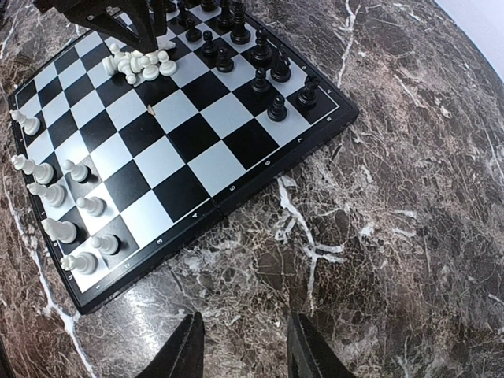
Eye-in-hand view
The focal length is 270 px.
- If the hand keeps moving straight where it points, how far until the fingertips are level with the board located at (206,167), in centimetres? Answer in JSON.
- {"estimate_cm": 12.3}
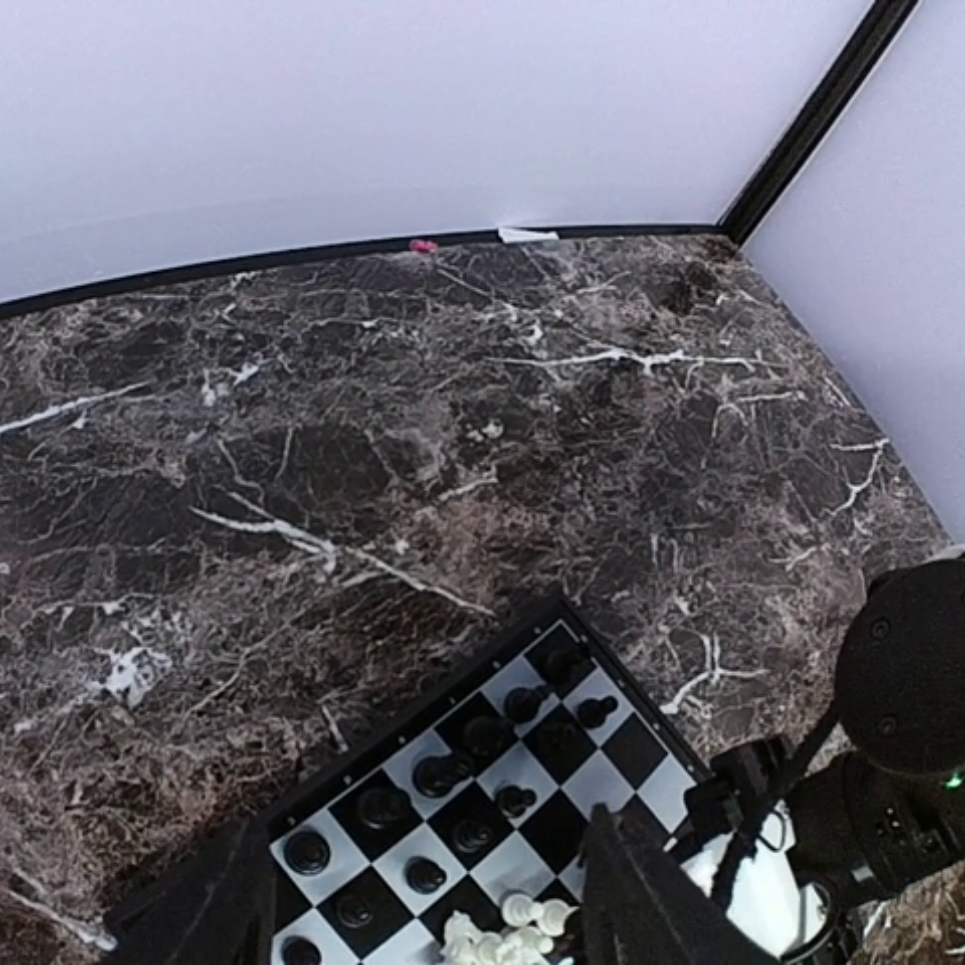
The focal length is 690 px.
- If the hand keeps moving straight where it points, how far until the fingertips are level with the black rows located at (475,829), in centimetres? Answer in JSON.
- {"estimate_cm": 13.6}
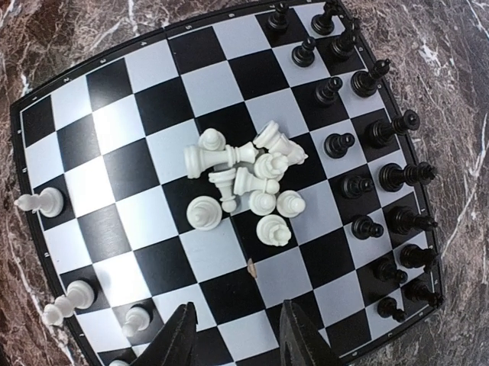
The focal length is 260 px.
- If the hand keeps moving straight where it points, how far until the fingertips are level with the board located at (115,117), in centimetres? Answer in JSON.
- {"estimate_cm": 9.4}
